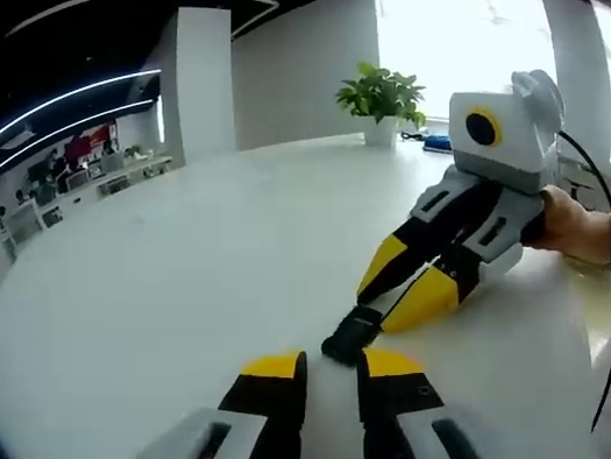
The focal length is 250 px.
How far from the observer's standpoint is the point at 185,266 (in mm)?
236

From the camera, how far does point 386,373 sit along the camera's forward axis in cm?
7.9

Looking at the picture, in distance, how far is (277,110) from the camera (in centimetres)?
284.3

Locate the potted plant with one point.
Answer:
(382, 96)

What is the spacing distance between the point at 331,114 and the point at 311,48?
85.6 centimetres

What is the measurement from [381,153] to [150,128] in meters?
5.82

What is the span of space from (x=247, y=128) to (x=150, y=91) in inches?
128.97

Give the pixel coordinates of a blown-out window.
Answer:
(454, 26)

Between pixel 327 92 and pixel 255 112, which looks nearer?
pixel 327 92

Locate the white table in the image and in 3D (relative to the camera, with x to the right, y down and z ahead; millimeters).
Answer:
(176,282), at (-125, 49, 209)

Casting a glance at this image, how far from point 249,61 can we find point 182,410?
12.107 ft

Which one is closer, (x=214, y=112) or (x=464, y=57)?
(x=464, y=57)

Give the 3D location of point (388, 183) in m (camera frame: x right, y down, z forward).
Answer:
(0.152, -0.086, 0.433)

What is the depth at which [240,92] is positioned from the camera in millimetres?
3092

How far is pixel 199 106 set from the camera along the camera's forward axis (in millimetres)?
2252

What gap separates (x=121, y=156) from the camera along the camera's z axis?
291.9 centimetres

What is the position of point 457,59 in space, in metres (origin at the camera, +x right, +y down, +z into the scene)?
(1.271, -1.488, 1.440)

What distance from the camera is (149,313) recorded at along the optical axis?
17.0 cm

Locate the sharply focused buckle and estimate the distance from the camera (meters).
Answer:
(352, 334), 0.129 meters

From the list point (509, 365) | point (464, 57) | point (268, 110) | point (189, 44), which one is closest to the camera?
point (509, 365)

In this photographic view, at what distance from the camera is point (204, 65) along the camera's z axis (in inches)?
81.63
